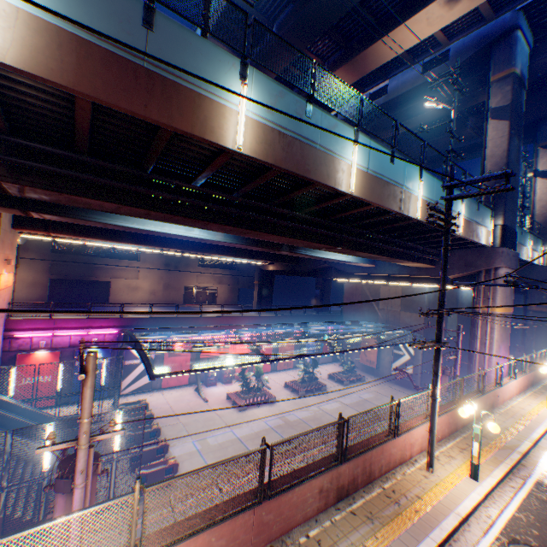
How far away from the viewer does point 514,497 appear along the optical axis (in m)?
8.31

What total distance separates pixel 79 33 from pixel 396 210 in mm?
12004

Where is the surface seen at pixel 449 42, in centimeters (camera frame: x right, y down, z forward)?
(1329, -1741, 2059)

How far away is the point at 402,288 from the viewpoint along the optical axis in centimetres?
3466

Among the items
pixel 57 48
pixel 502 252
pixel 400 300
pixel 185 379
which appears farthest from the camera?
pixel 400 300

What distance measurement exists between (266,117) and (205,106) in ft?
6.29

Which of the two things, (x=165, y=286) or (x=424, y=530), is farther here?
(x=165, y=286)

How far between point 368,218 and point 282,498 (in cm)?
1225

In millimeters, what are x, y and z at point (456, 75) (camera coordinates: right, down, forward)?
(11332, -12231, 16906)

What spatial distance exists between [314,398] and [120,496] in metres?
26.2

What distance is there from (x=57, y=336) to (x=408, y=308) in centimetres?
3603

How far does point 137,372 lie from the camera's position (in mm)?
25391

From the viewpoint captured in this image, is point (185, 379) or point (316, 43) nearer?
point (316, 43)

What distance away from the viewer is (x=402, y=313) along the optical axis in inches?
1351

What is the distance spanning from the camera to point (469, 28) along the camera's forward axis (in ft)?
64.3

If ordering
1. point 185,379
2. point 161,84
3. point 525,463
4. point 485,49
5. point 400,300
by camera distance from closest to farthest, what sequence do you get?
point 161,84, point 525,463, point 485,49, point 185,379, point 400,300

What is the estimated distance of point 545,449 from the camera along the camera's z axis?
11055mm

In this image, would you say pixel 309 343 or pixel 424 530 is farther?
pixel 309 343

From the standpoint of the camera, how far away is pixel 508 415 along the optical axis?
13500 mm

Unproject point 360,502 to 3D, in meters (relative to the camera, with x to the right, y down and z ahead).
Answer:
(2.33, 6.15, 7.36)

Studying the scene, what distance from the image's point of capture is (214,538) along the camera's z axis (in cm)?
520

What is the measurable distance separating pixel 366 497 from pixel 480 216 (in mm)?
18536

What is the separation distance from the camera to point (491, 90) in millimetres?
20219
